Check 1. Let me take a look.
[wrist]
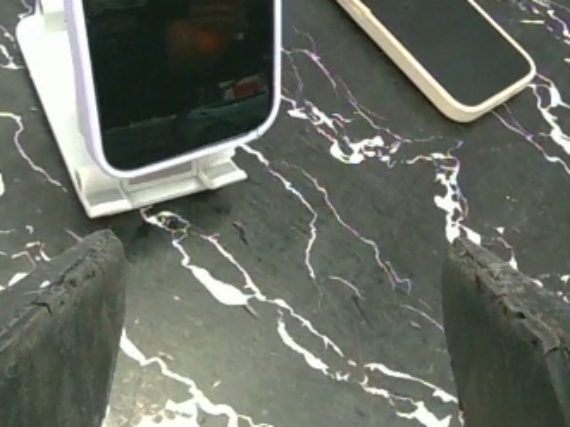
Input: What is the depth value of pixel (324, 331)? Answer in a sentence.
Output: The z-distance from the camera to pixel (324, 331) is 31.3 cm.
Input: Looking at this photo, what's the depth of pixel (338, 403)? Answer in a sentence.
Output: Pixel (338, 403) has a depth from the camera of 29.9 cm.
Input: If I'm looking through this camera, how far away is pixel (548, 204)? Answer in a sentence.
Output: The camera is separated from pixel (548, 204) by 38.9 cm.
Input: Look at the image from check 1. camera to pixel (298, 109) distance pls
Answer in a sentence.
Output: The range from the camera to pixel (298, 109) is 37.3 cm.
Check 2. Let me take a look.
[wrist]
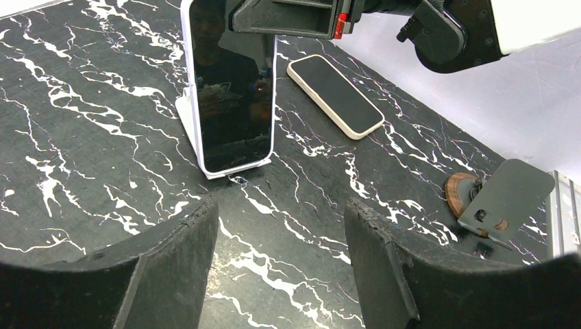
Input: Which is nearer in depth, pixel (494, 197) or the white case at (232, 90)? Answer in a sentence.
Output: Between pixel (494, 197) and the white case at (232, 90), the one closer to the camera is the white case at (232, 90).
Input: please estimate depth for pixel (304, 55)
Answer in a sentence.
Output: The distance between the lens and pixel (304, 55) is 47.2 cm.
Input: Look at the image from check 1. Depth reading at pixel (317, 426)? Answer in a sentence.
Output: The estimated depth of pixel (317, 426) from the camera is 29.2 cm.
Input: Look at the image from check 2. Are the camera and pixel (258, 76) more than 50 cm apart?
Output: no
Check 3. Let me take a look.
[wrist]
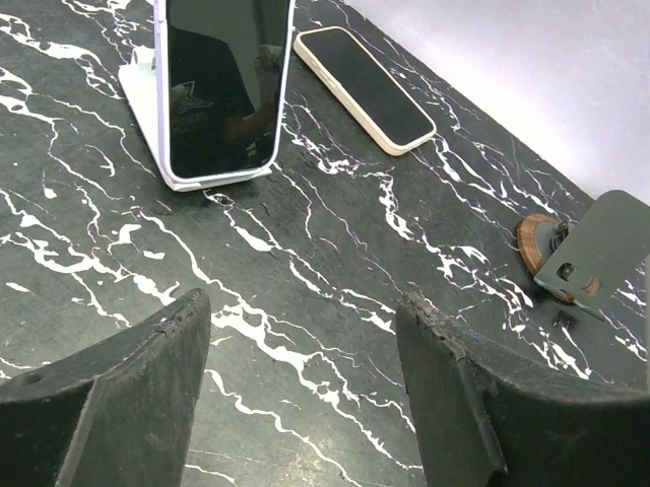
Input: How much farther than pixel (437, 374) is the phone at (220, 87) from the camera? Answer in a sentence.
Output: From the camera, the phone at (220, 87) is more distant than pixel (437, 374) by 13.9 cm.
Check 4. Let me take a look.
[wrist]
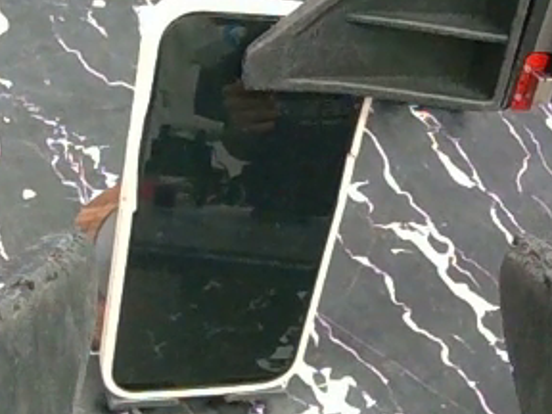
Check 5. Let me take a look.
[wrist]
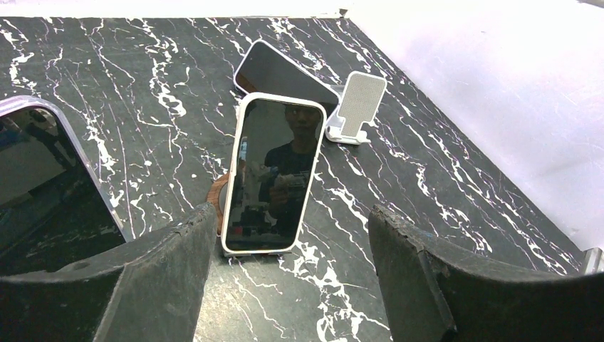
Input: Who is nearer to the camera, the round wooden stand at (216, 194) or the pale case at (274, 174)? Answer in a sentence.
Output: Comparing the round wooden stand at (216, 194) and the pale case at (274, 174), the smaller distance from the camera belongs to the pale case.
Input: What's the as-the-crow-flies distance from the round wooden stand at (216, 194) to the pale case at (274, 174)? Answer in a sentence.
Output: Taking depth into account, the round wooden stand at (216, 194) and the pale case at (274, 174) are 9.0 cm apart.
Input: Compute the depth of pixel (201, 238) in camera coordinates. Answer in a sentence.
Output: The image puts pixel (201, 238) at a depth of 12.6 cm.
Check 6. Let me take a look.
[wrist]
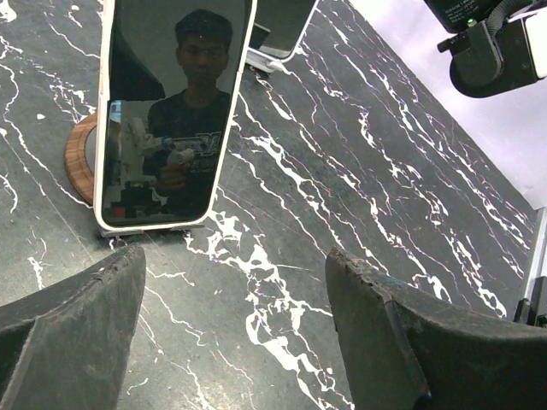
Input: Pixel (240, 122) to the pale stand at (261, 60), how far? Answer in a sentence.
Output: As the crow flies, pixel (240, 122) to the pale stand at (261, 60) is 8.3 cm.
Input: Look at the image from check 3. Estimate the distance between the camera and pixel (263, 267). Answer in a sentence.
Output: The image puts pixel (263, 267) at a depth of 28.1 cm.
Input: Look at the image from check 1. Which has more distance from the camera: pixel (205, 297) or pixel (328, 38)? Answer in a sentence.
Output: Measured from the camera, the farther of pixel (328, 38) and pixel (205, 297) is pixel (328, 38).
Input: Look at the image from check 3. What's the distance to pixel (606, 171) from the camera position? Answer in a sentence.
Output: Pixel (606, 171) sits 52.9 cm from the camera.
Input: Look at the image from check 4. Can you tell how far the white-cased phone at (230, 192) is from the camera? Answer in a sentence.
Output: The camera is separated from the white-cased phone at (230, 192) by 27.2 cm.
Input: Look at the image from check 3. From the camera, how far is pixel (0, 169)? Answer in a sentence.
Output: The distance from the camera to pixel (0, 169) is 23.8 cm.
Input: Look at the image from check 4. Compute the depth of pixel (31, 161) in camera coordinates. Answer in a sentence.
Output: The depth of pixel (31, 161) is 36.2 cm.
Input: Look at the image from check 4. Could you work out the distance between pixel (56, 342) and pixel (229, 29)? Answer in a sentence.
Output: Measured in 3D, the distance from pixel (56, 342) to pixel (229, 29) is 13.8 cm.
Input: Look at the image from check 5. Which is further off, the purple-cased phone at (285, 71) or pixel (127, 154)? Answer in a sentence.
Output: Comparing pixel (127, 154) and the purple-cased phone at (285, 71), the more distant object is the purple-cased phone at (285, 71).
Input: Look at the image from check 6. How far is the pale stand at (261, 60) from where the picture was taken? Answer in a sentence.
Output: The camera's distance to the pale stand at (261, 60) comes out to 38.3 cm.
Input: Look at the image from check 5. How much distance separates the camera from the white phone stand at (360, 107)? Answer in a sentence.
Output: The image puts the white phone stand at (360, 107) at a depth of 44.5 cm.
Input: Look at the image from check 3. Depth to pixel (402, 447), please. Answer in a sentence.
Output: Relative to the camera, pixel (402, 447) sits at a depth of 26.0 cm.
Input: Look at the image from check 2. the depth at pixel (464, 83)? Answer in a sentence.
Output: The estimated depth of pixel (464, 83) from the camera is 47.6 cm.
